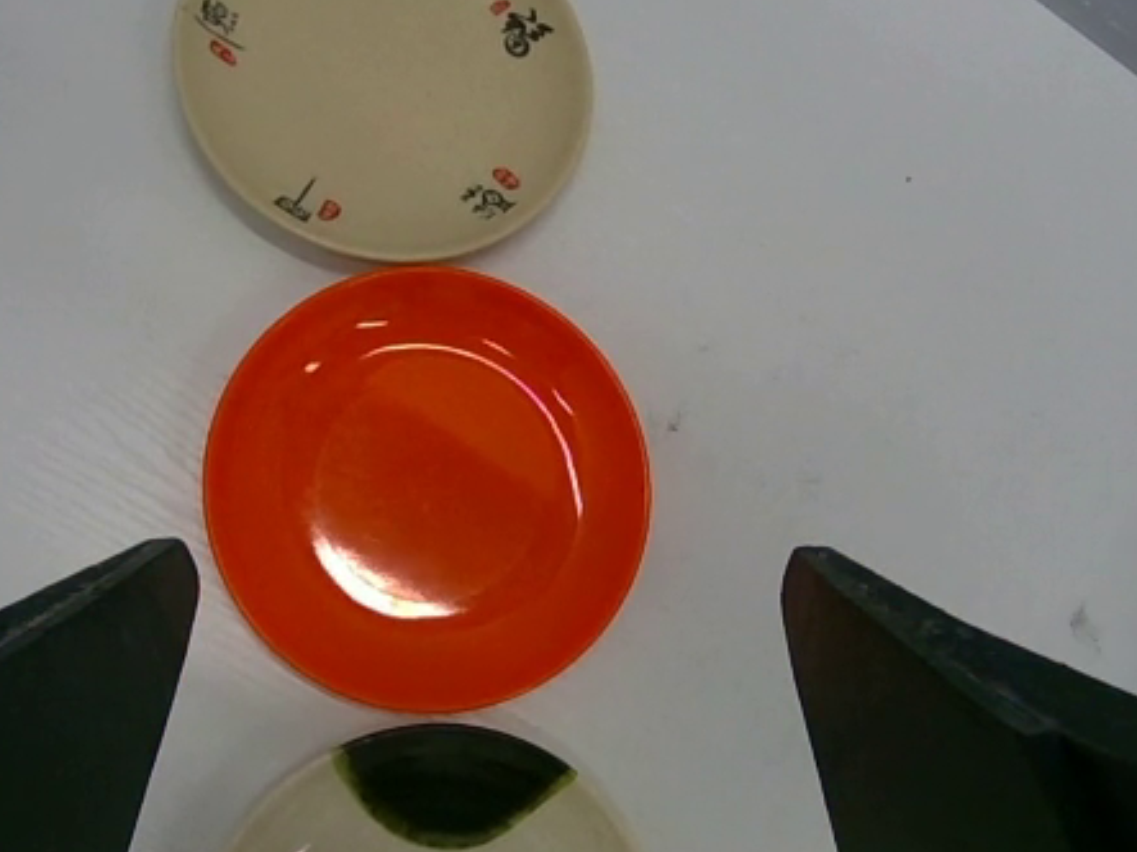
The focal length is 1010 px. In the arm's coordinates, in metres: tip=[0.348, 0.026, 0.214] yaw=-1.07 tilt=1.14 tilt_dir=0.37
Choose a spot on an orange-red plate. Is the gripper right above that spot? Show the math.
Orange-red plate: pixel (427, 483)
Spot straight below the gripper: (351, 634)
Gap right in the image ≈ 0.024 m
Gap up in the image ≈ 0.052 m
Image right, in the arm's axes = (cos(yaw), sin(yaw)) = (cos(-1.07), sin(-1.07)) = (0.480, -0.877)
Image up, in the arm's axes = (-sin(yaw), cos(yaw)) = (0.877, 0.480)
Move = gap right × image right + gap up × image up = 0.024 × (0.480, -0.877) + 0.052 × (0.877, 0.480) = (0.057, 0.004) m
New position = tip + move = (0.348, 0.026) + (0.057, 0.004) = (0.405, 0.030) m
Length of the move = √(0.057² + 0.004²) = 0.057 m
Lined up (within 0.02 m)? 0.057 ≥ 0.02, so no
